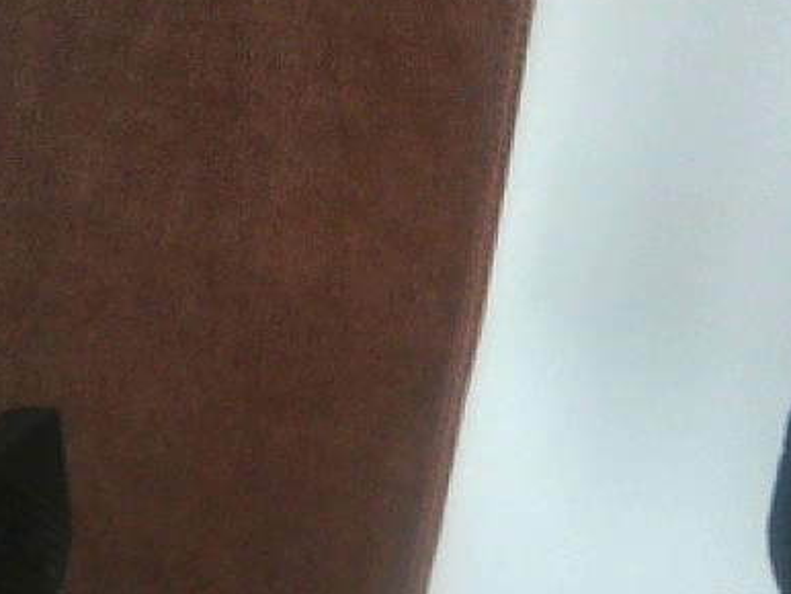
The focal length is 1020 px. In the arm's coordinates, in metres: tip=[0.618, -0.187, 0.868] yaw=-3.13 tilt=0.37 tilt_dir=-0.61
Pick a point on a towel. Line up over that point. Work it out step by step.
Towel: pixel (132, 230)
Spot straight below the gripper: (567, 266)
Offset right in the picture ≈ -0.113 m
Offset up in the picture ≈ 0.002 m
Picture right, in the arm's axes = (cos(yaw), sin(yaw)) = (cos(-3.13), sin(-3.13)) = (-1.000, -0.012)
Picture up, in the arm's axes = (-sin(yaw), cos(yaw)) = (0.012, -1.000)
Move = offset right × picture right + offset up × picture up = -0.113 × (-1.000, -0.012) + 0.002 × (0.012, -1.000) = (0.113, -0.001) m
New position = tip + move = (0.618, -0.187) + (0.113, -0.001) = (0.731, -0.188) m
Length of the move = √(0.113² + (-0.001)²) = 0.113 m
Lined up to begin with (within 0.02 m)? 0.113 ≥ 0.02, so no
